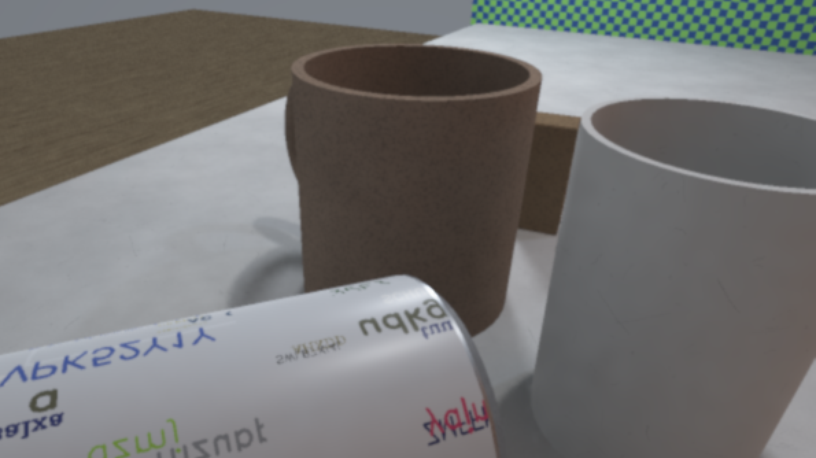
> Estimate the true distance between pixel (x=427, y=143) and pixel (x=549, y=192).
14.5cm
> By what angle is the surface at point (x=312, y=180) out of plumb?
0°
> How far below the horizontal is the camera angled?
28°
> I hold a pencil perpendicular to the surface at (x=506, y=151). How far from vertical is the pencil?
90°
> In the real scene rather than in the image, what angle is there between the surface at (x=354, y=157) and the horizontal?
90°
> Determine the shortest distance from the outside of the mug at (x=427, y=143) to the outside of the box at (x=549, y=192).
4.1cm
